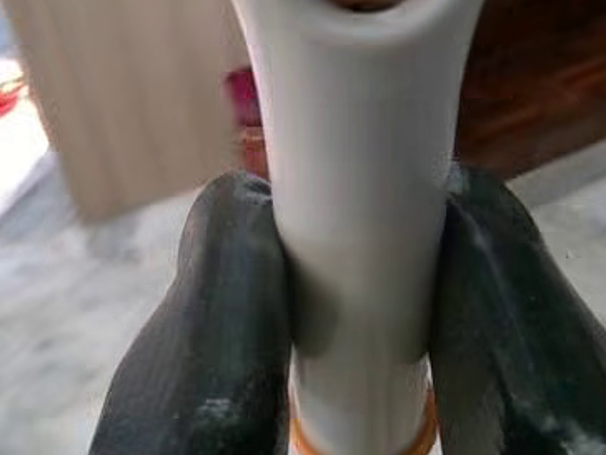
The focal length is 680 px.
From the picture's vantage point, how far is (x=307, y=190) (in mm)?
73

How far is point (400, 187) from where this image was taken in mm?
72

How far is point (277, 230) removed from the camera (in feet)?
0.263

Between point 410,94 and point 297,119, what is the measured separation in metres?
0.011

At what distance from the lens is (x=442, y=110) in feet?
0.225

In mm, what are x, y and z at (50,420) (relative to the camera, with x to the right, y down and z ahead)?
(-360, 274, 999)

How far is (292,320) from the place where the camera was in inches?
3.53

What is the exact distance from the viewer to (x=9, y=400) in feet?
3.392

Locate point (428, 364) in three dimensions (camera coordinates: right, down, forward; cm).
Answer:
(1.8, 1.9, 9.6)

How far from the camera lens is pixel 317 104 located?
0.065m

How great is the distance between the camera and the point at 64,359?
1082mm

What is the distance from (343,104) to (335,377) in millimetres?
44

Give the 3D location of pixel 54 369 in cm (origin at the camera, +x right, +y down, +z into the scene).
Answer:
(-38.2, 21.6, 106.9)

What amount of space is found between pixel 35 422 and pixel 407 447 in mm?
1005

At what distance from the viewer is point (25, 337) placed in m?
1.130
